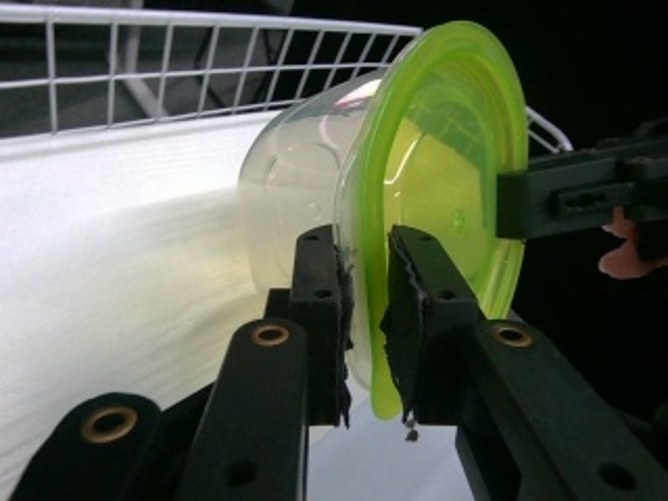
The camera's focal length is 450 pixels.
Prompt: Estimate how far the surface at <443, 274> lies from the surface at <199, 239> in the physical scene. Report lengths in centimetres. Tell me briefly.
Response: Roughly 14.0 cm in a straight line.

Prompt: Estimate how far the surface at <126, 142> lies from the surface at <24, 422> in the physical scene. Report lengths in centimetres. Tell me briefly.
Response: Roughly 12.6 cm in a straight line.

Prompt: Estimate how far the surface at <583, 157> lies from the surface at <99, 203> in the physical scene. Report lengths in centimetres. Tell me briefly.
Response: Roughly 18.7 cm in a straight line.

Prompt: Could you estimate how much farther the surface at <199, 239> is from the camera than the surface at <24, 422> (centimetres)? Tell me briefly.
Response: By about 6.4 cm.

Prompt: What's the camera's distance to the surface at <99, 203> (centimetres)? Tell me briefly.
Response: About 18.3 cm.

